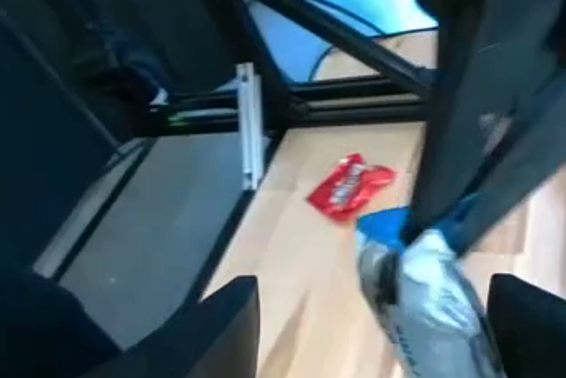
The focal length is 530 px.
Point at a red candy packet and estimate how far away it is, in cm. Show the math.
Pixel: (355, 180)
Opposite edges: (324, 212), (371, 166)
Size in pixels = √((371 - 324)² + (212 - 166)²) = 66 px
Physical size ≈ 7.3 cm
Distance = focal length · physical size / size in pixels = 530 · 7.3 / 66 = 58.6 cm
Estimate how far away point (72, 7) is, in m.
0.681
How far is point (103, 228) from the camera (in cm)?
215.8
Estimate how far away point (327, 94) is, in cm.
70.0
